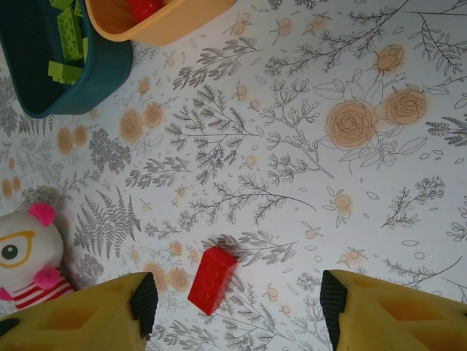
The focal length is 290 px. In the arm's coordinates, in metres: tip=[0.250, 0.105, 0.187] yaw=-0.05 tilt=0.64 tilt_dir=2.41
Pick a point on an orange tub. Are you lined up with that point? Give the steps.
Orange tub: at (182, 16)
Where the gripper would land if lowered vertically: (338, 205)
Offset right in the picture: about -0.125 m
Offset up in the picture: about 0.172 m
Picture right, in the arm's axes = (cos(yaw), sin(yaw)) = (cos(-0.05), sin(-0.05)) = (0.999, -0.050)
Picture up, in the arm's axes = (-sin(yaw), cos(yaw)) = (0.050, 0.999)
Move = offset right * picture right + offset up * picture up = -0.125 * (0.999, -0.050) + 0.172 * (0.050, 0.999) = (-0.116, 0.178) m
Target = tip + move = (0.250, 0.105) + (-0.116, 0.178) = (0.134, 0.283) m
Length of the move = sqrt((-0.116)^2 + 0.178^2) = 0.212 m
Lined up (within 0.02 m)? 0.212 >= 0.02, so no
